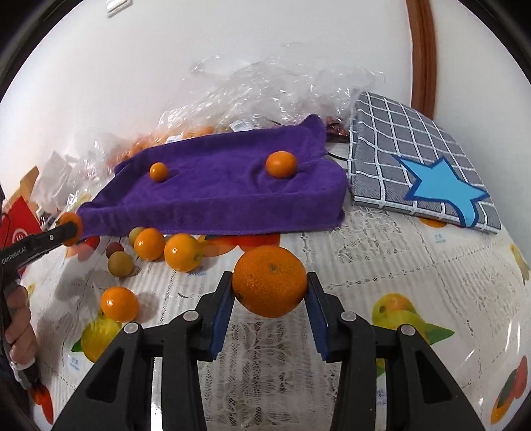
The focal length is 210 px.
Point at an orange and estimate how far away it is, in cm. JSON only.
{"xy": [269, 283], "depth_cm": 9.6}
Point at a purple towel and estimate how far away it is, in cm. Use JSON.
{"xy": [218, 189], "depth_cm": 25.5}
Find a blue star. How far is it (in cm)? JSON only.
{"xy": [437, 183], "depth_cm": 19.9}
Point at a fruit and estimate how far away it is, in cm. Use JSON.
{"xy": [183, 250], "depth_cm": 15.9}
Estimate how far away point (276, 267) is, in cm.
10.1
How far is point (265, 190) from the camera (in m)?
0.236
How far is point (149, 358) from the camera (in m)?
0.057
